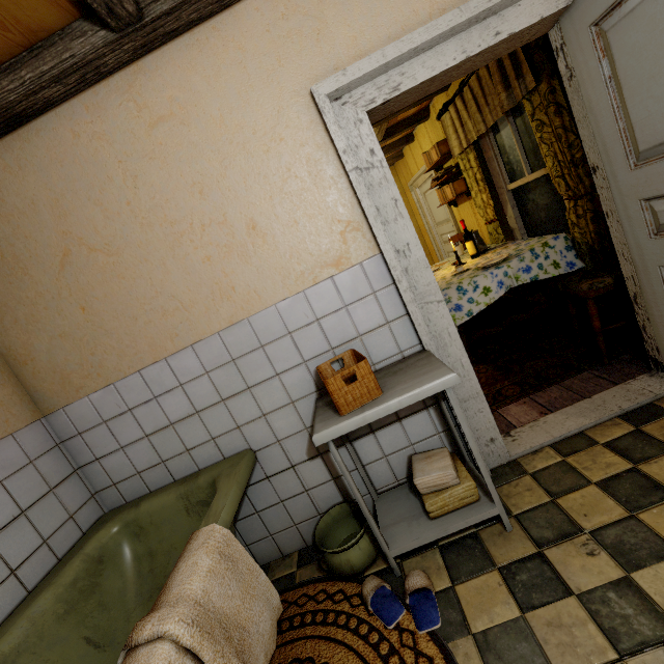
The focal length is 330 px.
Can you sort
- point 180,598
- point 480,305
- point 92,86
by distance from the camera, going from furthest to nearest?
point 480,305 > point 92,86 > point 180,598

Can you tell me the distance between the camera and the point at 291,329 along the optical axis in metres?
1.86

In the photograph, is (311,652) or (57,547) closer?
(311,652)

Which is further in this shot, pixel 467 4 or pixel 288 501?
pixel 288 501

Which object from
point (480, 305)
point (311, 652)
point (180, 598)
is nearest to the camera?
point (180, 598)

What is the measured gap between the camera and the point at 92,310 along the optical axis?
1835mm

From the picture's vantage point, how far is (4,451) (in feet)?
5.54

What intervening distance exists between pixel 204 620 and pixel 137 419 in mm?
1259

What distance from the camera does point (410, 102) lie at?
1813 millimetres

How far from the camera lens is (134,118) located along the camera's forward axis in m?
1.66

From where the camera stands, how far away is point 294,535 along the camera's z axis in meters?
2.11

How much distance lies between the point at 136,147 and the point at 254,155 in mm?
598

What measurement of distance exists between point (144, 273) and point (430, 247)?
21.7 ft

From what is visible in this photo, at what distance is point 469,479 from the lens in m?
1.67

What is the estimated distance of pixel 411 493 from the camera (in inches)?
75.8

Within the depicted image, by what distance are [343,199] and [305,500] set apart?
178 cm

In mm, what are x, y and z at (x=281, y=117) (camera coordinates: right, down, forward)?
(-251, -1070, 1658)

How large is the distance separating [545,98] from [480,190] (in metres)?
1.50

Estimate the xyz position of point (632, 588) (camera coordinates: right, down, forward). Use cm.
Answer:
(109, 93, 121)

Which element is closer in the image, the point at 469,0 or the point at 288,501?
the point at 469,0

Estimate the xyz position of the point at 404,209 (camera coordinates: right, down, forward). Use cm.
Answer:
(38, -64, 174)

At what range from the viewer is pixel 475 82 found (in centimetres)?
314

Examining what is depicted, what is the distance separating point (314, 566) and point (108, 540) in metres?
1.15
